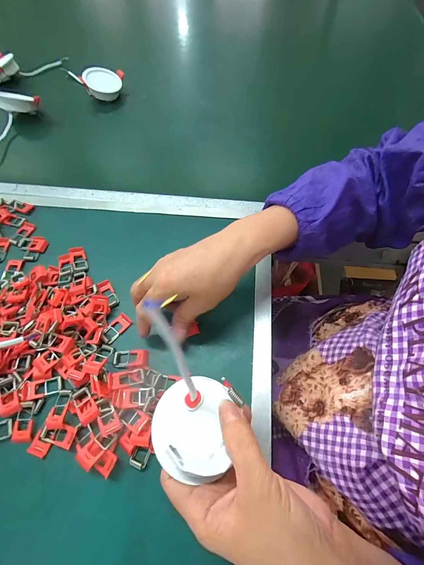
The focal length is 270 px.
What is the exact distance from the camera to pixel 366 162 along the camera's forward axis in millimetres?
284

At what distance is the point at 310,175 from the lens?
29.0 centimetres

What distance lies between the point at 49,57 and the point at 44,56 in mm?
28

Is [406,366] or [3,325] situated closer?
[406,366]

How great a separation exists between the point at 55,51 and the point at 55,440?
205.5 cm

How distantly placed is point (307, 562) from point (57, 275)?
35.9 centimetres

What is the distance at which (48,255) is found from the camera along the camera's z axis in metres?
0.371

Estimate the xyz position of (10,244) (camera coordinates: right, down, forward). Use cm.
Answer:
(-27.4, -5.1, 37.5)

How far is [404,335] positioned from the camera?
0.219 metres

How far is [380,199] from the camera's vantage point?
28.5cm

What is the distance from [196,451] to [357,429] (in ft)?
0.518

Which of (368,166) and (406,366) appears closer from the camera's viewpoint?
(406,366)

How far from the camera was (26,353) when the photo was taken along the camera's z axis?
29.6cm

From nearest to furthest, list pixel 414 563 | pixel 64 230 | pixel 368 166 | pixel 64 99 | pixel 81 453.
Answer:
pixel 414 563 → pixel 81 453 → pixel 368 166 → pixel 64 230 → pixel 64 99

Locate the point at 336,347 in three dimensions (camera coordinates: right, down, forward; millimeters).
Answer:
(144, 75, 317)

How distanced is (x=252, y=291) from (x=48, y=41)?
1974mm

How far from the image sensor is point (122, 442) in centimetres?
26.2

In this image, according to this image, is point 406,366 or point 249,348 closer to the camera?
point 406,366

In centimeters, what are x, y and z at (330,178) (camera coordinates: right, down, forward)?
(12.2, -10.6, 28.2)

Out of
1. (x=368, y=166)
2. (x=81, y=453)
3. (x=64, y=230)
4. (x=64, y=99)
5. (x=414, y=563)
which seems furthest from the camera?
(x=64, y=99)

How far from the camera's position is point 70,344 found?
298 millimetres

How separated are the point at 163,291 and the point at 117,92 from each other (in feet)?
1.708

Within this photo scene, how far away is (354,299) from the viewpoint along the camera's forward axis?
41.9 centimetres
